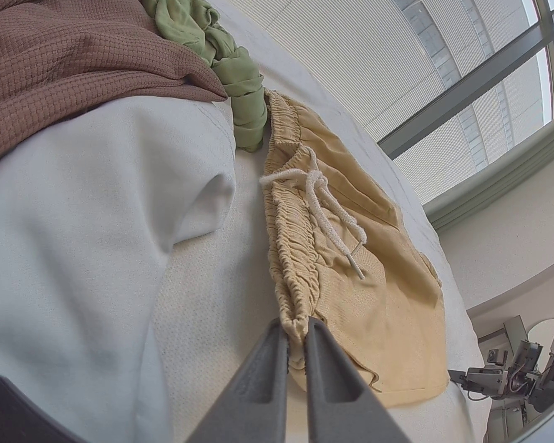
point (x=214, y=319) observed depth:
11 cm
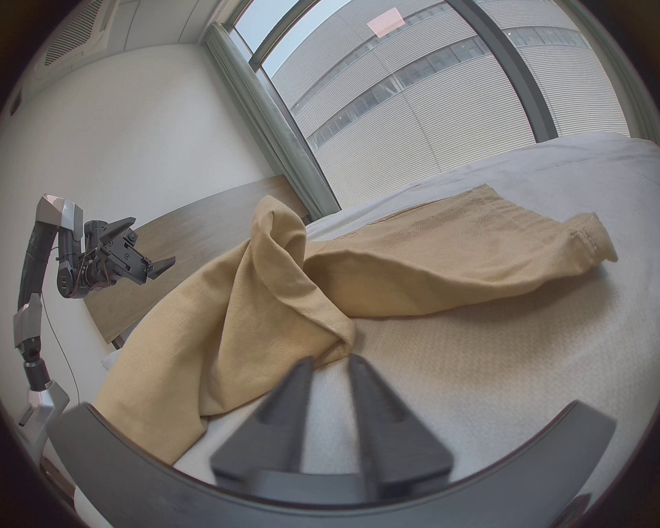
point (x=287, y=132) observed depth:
107 cm
